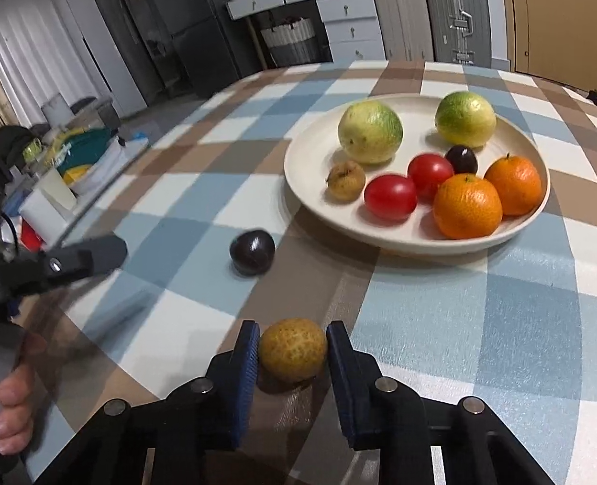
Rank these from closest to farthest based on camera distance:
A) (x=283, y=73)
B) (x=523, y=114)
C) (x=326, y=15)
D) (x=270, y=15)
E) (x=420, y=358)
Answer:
1. (x=420, y=358)
2. (x=523, y=114)
3. (x=283, y=73)
4. (x=326, y=15)
5. (x=270, y=15)

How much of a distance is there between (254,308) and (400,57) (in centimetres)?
187.0

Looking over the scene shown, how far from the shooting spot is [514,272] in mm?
134

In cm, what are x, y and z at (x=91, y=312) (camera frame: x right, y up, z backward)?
(-17.3, -5.6, -19.6)

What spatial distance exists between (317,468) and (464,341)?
0.09 meters

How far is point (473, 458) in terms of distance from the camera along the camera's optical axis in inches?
1.76

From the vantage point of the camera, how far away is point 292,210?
0.702 ft

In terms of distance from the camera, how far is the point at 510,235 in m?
0.12

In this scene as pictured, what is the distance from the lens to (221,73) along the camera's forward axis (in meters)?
2.00

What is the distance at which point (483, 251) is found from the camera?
0.15m

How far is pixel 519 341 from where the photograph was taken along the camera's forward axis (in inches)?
4.31

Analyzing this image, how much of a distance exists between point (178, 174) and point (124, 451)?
0.30 m

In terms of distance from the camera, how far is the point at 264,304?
16.4 centimetres

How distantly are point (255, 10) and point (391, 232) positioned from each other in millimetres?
2055

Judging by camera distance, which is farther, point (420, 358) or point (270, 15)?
point (270, 15)

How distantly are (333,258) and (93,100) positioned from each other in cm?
222.7

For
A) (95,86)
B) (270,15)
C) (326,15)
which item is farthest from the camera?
(95,86)

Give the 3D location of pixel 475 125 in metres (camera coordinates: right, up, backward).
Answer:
(0.135, 0.092, -0.183)

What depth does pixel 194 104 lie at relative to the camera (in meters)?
2.27

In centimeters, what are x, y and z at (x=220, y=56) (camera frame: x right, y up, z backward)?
(-58.3, 142.8, -186.3)

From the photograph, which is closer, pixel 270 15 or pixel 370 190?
pixel 370 190

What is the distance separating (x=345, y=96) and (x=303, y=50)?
173.4 cm

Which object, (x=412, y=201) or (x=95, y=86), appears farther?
(x=95, y=86)
